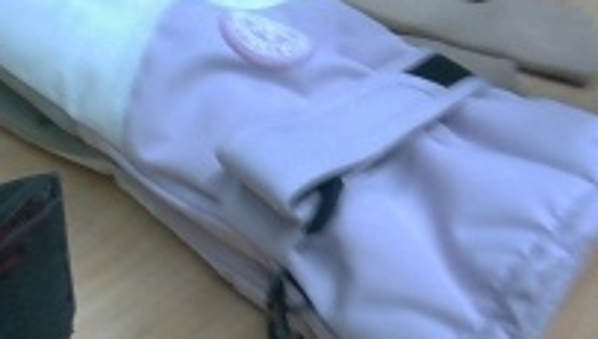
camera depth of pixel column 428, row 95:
18.6 centimeters
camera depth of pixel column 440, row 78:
19.5 centimeters
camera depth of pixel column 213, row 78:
19.1 centimeters
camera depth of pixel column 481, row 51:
34.7 centimeters
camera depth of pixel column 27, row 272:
7.5 centimeters
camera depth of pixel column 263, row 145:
16.4 centimeters
